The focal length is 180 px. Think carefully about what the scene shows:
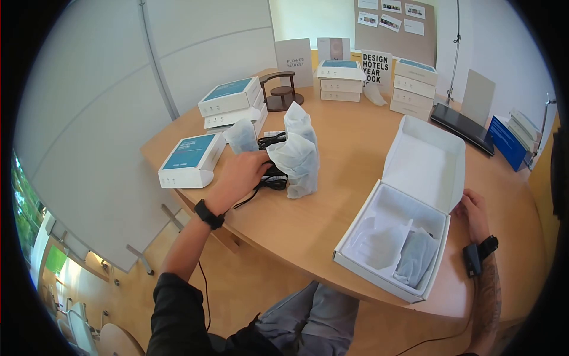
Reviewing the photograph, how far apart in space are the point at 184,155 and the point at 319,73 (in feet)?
1.841

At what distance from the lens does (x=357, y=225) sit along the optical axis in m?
0.274

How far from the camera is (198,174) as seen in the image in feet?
1.399

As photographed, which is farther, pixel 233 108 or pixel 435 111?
pixel 435 111

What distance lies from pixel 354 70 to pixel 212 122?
1.811 feet

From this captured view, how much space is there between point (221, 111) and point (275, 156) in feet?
1.084

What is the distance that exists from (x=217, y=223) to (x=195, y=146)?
30.4 centimetres

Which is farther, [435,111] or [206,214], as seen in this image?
[435,111]

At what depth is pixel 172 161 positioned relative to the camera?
47.4 cm

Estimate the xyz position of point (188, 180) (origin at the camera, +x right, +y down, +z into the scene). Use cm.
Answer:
(-26.9, 2.0, 43.5)

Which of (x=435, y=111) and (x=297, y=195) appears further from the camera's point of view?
(x=435, y=111)

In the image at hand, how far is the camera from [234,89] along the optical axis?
52.1cm

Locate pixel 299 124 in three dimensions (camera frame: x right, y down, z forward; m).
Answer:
(0.025, -0.112, 0.403)

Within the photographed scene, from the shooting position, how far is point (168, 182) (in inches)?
17.74

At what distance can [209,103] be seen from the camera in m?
0.503

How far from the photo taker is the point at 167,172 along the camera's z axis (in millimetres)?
446

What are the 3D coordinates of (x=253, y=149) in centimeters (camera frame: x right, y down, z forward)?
(-8.5, -5.7, 42.5)

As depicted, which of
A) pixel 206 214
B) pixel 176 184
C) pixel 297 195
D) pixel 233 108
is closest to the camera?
pixel 206 214

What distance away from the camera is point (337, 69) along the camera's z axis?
59.7 cm

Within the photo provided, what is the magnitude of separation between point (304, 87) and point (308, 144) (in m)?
0.683

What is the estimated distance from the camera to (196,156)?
462 millimetres

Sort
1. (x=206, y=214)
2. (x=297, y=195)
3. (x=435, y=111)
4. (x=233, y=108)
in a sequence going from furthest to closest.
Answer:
1. (x=435, y=111)
2. (x=233, y=108)
3. (x=297, y=195)
4. (x=206, y=214)

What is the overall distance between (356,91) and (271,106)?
0.375 m
